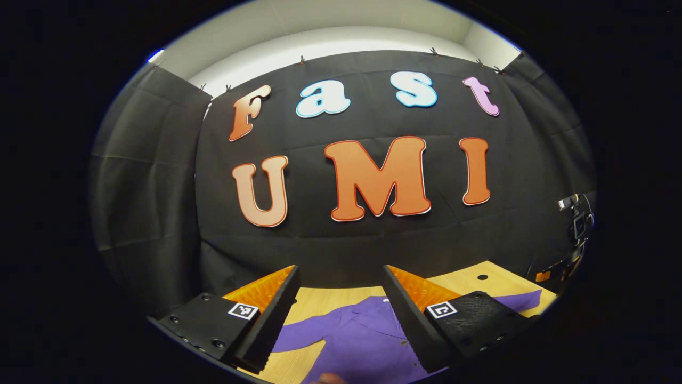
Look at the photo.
Prompt: So how far away from us is the spot at <439, 140> in this picture? (Unit: cm)
Response: It's roughly 51.9 cm from the lens.

Prompt: Say how much deeper the spot at <253, 251> sits than the spot at <365, 114>. (Unit: cm)
Response: Depth difference is 14.3 cm.

Prompt: Camera-to-spot at <293, 209> range? (Unit: cm)
Response: The camera is 65.4 cm from the spot at <293, 209>.

